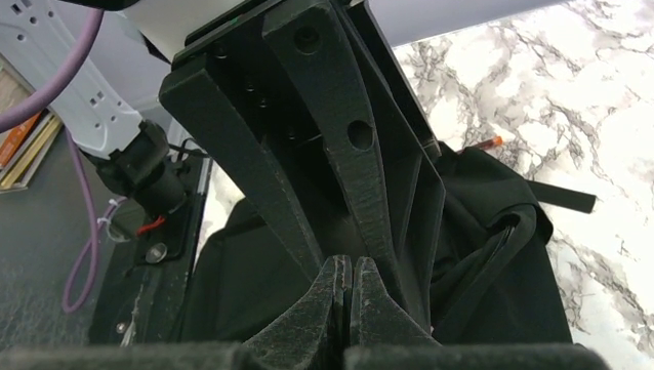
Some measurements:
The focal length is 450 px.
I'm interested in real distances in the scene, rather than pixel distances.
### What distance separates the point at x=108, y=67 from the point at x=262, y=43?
78.7cm

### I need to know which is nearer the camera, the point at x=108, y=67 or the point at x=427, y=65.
the point at x=427, y=65

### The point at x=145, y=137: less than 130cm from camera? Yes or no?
yes

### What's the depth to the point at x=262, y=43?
14.5cm

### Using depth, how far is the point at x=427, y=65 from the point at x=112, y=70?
55.2cm

